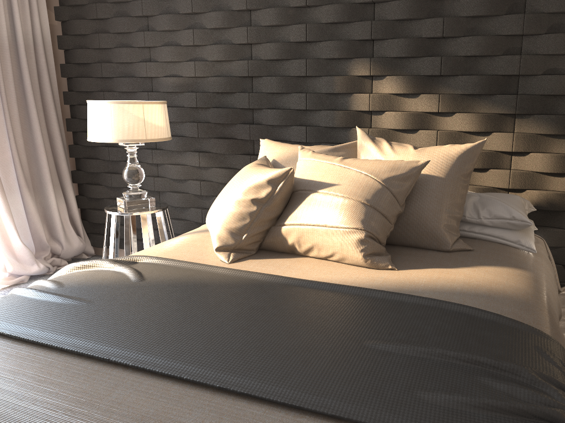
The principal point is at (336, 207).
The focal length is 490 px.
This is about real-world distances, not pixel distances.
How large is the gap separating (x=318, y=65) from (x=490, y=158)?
114 cm

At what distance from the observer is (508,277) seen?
6.07ft

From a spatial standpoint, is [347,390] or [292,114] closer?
[347,390]

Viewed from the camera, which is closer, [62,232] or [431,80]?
[431,80]

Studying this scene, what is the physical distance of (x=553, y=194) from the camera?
2.55 m

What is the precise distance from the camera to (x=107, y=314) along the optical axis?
1.43 meters

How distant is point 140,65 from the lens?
11.0 feet

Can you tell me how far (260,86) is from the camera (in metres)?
3.07

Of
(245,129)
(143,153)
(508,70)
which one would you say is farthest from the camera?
(143,153)

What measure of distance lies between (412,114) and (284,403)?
2011 mm

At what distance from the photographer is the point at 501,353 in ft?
4.15

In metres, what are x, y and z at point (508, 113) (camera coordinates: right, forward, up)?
(0.91, 2.56, 0.49)

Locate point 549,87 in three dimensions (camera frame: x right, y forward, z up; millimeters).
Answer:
(1086, 2463, 607)

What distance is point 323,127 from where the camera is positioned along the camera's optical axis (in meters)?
2.96

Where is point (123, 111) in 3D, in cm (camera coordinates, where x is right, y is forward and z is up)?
(-116, 265, 52)

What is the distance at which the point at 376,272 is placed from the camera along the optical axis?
1.83 metres

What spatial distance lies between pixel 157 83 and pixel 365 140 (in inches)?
70.1

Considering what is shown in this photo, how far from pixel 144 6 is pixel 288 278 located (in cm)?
248

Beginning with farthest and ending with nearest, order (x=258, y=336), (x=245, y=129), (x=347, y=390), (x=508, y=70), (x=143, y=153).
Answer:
(x=143, y=153) → (x=245, y=129) → (x=508, y=70) → (x=258, y=336) → (x=347, y=390)

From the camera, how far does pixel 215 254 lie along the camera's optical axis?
2.02 meters

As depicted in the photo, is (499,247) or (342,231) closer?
(342,231)

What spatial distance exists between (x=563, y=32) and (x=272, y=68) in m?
1.64

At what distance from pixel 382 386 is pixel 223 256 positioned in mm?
1024
